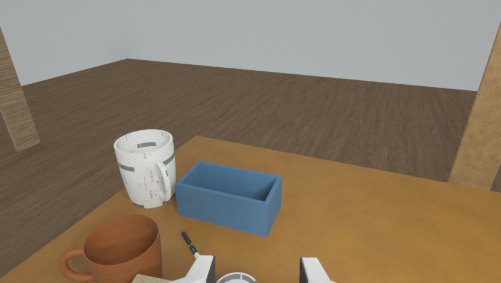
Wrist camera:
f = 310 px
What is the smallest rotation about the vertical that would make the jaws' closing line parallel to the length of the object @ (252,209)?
19 degrees.
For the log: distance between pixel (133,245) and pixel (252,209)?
17.6cm.
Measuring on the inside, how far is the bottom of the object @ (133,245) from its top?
7.2cm.
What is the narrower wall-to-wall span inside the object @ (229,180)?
6.9cm.
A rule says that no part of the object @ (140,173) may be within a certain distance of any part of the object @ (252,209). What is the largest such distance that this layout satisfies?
0.5cm.
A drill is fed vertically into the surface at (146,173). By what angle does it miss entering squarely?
88 degrees.
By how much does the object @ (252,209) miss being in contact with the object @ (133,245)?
9.3cm.
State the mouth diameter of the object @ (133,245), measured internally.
8.4cm.
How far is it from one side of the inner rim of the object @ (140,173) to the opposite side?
8.8cm.
